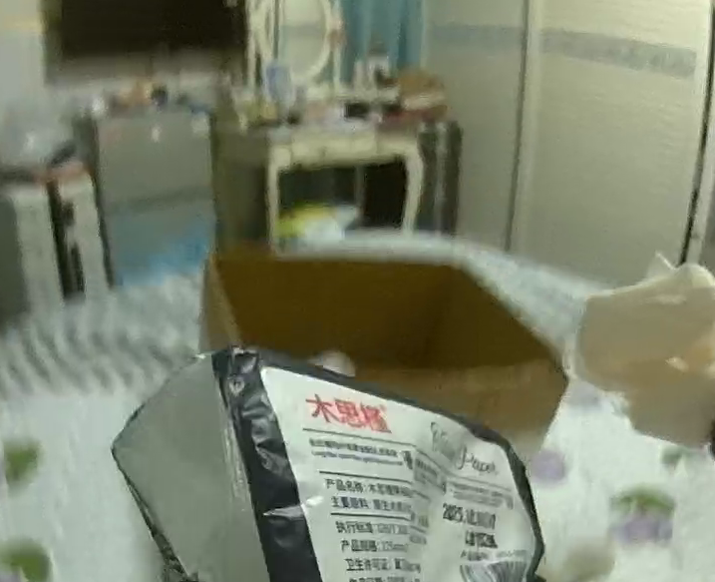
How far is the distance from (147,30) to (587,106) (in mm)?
1678

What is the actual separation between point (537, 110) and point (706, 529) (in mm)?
2413

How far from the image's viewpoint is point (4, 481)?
34.9 centimetres

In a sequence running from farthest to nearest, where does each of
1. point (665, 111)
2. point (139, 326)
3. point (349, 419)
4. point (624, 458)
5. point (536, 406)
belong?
point (665, 111), point (139, 326), point (624, 458), point (536, 406), point (349, 419)

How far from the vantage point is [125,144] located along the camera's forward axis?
1.73 meters

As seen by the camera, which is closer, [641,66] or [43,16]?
[43,16]

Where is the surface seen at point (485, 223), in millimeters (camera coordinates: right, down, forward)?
(591, -331, 2833)

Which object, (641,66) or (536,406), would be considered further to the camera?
(641,66)

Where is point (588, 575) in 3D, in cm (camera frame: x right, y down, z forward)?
(14.3, 16.1, 32.0)

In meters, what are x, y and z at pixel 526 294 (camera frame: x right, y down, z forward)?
(0.195, -0.001, 0.701)

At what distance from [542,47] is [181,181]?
1.58m

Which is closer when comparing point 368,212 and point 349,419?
point 349,419

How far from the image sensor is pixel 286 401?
0.322ft

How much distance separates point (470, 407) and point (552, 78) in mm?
2403

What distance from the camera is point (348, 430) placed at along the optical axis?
107 millimetres

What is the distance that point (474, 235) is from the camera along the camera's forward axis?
9.530 ft

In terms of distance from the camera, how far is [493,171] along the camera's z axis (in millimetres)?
2747

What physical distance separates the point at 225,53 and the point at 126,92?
0.46 m

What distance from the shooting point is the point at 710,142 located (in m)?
1.98

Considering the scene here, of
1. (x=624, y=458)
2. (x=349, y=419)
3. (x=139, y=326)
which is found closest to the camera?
(x=349, y=419)

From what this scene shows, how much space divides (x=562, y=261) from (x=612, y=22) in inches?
41.49

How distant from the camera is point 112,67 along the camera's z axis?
1.97 meters

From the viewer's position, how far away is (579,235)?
2471mm
